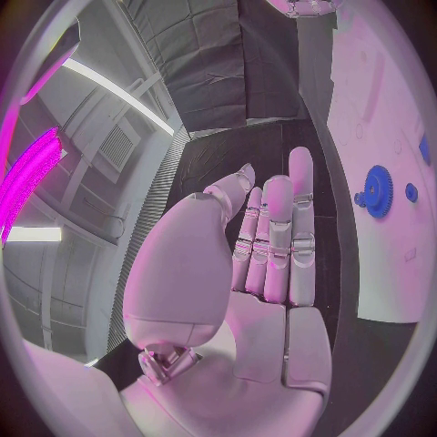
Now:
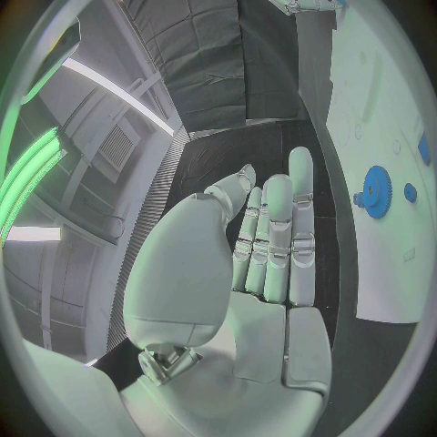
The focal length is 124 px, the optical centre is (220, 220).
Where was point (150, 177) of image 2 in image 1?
[150, 177]
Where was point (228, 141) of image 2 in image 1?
[229, 141]
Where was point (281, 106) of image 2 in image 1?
[281, 105]
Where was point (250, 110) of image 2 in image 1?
[251, 110]
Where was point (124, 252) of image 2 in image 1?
[124, 252]
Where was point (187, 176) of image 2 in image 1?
[187, 176]
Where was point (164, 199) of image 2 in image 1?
[164, 199]
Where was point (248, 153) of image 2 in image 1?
[248, 153]
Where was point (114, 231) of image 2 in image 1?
[114, 231]
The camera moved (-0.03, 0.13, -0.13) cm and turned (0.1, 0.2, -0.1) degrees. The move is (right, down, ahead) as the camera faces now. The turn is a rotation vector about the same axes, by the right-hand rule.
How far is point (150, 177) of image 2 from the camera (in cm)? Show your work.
Same point in image 1: (150, 177)
Lens distortion: too large to triangulate
Depth ≈ 144.1 cm
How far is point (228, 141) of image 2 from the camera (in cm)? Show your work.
Same point in image 1: (229, 141)
Lens distortion: too large to triangulate
Depth ≈ 107.5 cm
